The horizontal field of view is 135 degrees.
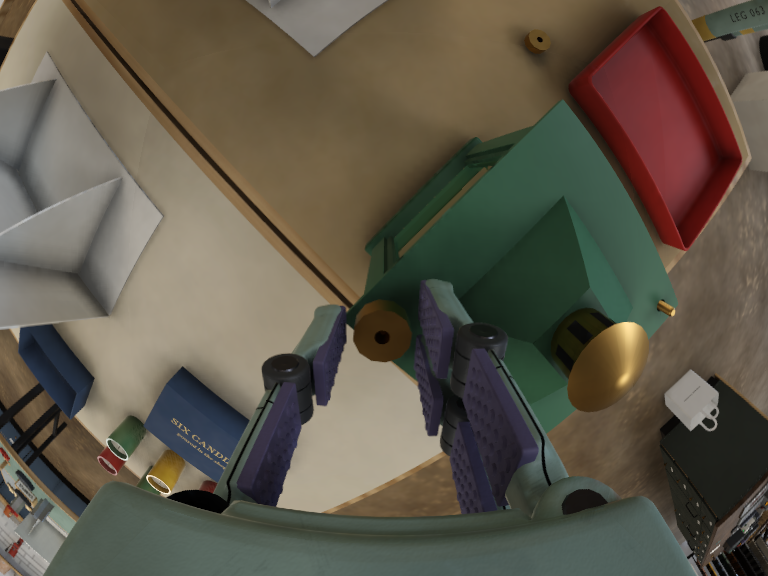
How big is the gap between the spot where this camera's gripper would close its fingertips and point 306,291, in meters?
0.224

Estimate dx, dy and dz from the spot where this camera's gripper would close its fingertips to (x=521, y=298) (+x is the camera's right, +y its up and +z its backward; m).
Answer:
(0.061, 0.018, -0.004)

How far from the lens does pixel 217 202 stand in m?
0.305

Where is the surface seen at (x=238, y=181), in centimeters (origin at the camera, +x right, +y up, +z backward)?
(-14.9, 10.9, -29.9)

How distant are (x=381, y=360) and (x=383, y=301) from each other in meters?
0.026

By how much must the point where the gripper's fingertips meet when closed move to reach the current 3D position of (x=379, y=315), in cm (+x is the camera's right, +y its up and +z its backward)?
(-0.1, 1.1, -0.4)

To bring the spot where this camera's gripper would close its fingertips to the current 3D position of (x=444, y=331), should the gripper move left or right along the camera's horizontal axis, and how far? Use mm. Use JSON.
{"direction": "right", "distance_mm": 19}

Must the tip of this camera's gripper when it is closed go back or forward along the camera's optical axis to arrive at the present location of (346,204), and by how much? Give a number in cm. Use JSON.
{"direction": "forward", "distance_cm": 17.9}

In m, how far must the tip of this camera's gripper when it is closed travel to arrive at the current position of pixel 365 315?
0.014

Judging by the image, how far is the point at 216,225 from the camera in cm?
31.3

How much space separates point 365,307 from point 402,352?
0.082ft

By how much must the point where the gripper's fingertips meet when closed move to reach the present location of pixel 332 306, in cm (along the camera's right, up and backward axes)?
(-2.1, 1.5, -0.9)

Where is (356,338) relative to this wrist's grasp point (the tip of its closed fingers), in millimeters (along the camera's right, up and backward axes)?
(-10, 1, -7)

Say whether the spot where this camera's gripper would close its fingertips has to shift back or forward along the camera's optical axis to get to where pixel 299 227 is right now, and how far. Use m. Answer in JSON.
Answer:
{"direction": "forward", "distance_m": 0.186}

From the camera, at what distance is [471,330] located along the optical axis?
8.9 centimetres

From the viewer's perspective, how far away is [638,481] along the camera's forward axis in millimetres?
1770

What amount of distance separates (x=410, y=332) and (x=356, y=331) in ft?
0.074

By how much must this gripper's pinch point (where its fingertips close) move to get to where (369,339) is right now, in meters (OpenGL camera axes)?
(-0.005, 0.001, -0.007)

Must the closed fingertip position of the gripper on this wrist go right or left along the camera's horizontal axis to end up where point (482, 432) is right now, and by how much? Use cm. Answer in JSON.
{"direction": "right", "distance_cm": 2.4}

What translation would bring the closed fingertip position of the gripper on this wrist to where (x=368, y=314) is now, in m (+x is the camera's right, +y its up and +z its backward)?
(-0.005, 0.012, -0.003)
